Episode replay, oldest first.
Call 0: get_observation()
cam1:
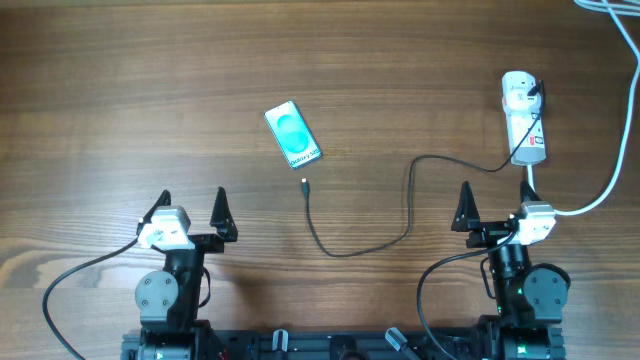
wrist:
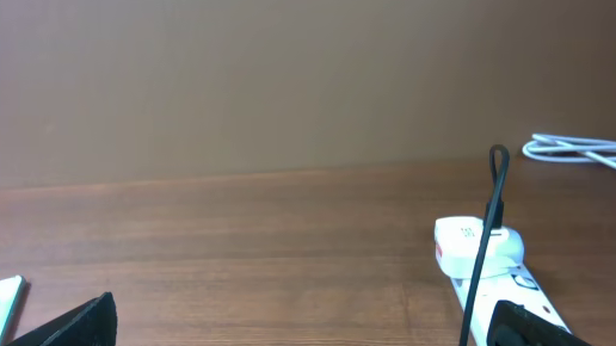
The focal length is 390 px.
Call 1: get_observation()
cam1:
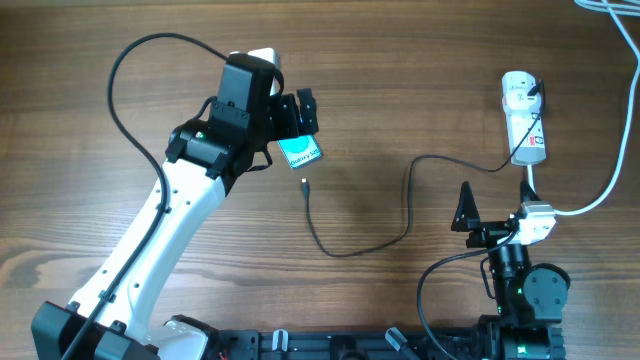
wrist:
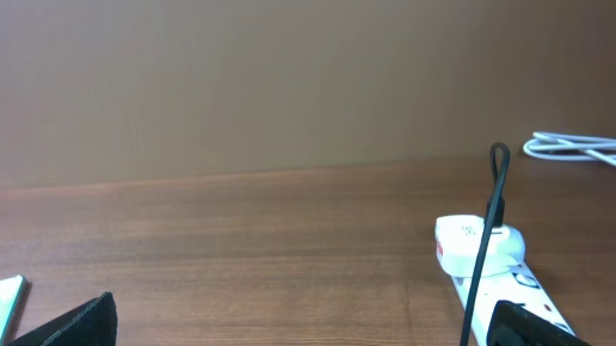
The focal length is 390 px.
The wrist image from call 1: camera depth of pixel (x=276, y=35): 542 mm
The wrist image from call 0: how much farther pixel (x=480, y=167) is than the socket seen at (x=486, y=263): 257 mm
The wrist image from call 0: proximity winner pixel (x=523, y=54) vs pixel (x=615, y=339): Pixel (x=615, y=339)
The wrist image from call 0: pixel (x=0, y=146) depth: 634 mm
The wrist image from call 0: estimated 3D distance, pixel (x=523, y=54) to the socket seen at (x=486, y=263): 356 mm
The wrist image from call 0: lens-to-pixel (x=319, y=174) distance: 609 mm
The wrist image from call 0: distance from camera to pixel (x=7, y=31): 553 mm
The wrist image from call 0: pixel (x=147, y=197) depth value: 590 mm
